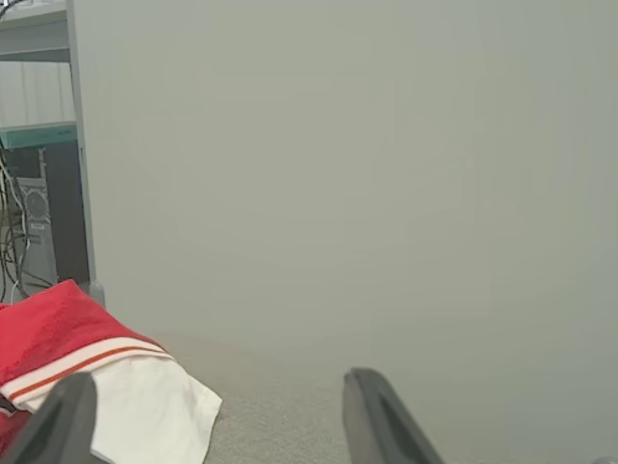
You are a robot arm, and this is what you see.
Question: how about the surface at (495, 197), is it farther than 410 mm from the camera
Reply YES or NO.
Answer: YES

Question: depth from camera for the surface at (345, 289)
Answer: 84.2 cm

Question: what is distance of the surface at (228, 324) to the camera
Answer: 99.2 cm

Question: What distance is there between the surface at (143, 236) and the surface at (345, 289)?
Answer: 43.2 cm

